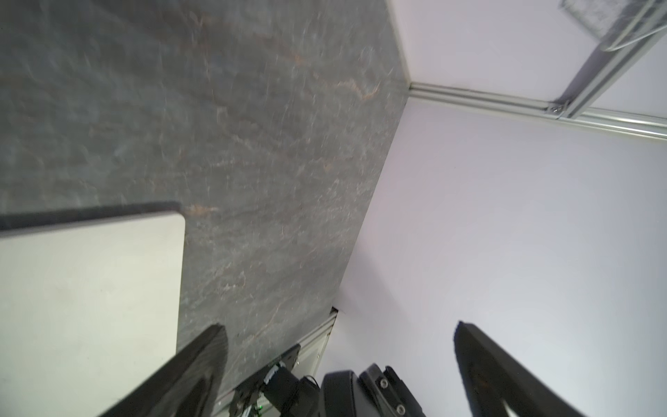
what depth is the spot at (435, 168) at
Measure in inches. 27.6 in from the camera.
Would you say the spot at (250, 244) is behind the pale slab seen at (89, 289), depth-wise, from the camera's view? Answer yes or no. Yes
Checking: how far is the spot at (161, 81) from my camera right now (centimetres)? Looks like 18.9 cm.
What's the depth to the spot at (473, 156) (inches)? I'd estimate 26.3 in.
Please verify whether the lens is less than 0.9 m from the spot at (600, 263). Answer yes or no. Yes
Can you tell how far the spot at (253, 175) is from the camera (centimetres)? Looks like 29.9 cm.
